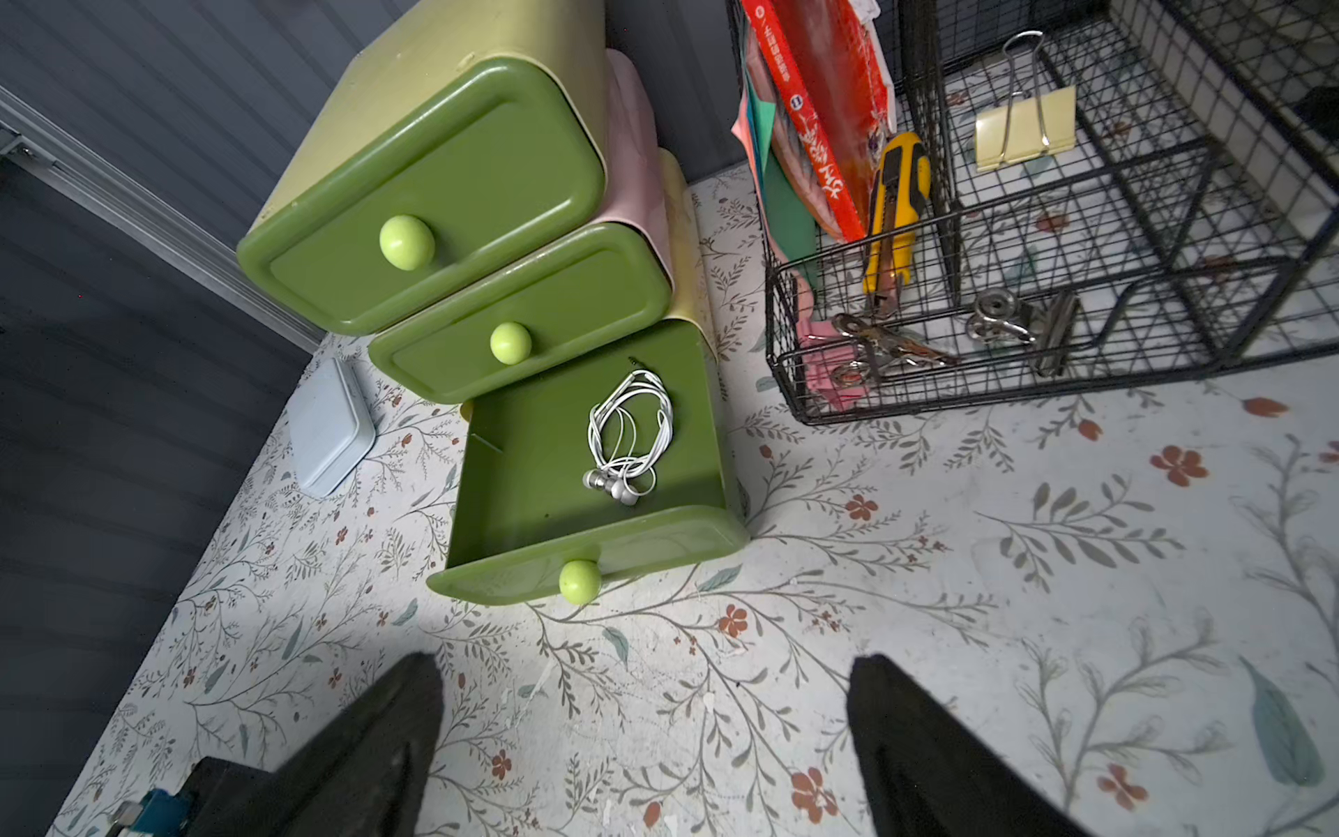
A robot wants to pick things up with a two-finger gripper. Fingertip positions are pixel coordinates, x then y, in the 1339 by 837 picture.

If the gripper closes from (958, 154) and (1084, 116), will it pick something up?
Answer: Yes

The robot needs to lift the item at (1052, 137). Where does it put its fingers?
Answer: [[957, 157], [1089, 121]]

